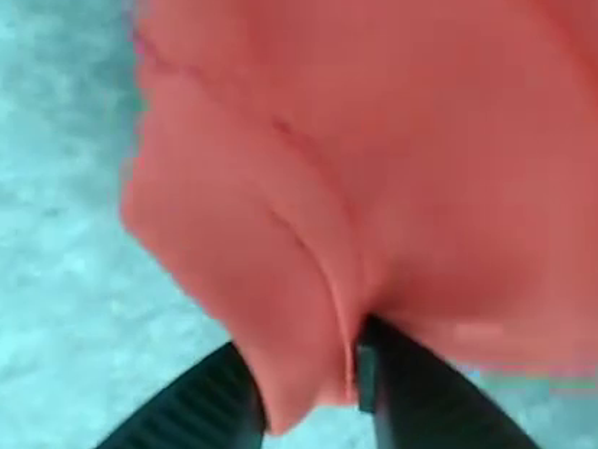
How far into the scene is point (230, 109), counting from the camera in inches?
4.1 inches
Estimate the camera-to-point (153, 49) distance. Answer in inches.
3.9 inches
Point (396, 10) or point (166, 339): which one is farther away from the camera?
point (166, 339)
